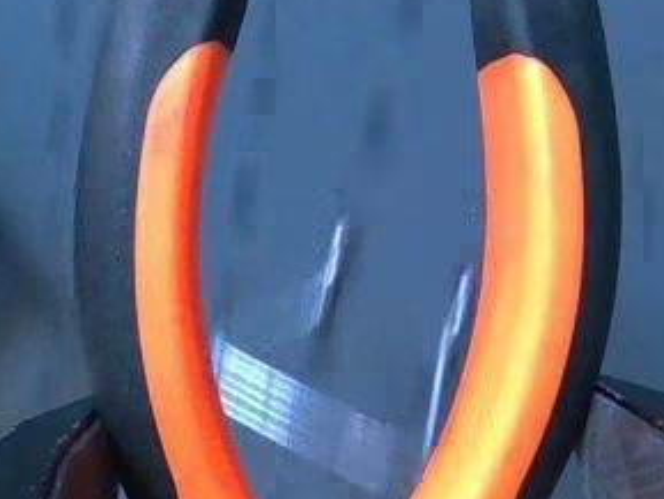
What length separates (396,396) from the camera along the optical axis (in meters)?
0.18

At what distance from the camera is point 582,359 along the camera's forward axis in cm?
8.8

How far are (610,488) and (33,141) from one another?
0.15m

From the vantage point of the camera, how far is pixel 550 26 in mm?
91

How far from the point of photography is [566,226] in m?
0.09

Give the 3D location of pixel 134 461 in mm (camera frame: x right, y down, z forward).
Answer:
(-19, 20, 84)

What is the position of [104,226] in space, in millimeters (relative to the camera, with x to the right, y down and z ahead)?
(-21, -2, 84)

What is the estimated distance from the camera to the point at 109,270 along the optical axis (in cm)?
8.4

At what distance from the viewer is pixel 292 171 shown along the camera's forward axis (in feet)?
0.58

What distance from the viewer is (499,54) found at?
92 mm

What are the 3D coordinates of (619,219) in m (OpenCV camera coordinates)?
(0.029, -0.003, 0.094)

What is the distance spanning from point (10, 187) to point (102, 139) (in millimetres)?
129

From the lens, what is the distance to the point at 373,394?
180 mm

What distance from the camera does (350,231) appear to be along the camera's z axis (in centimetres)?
17.4

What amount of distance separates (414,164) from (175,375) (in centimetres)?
9.0
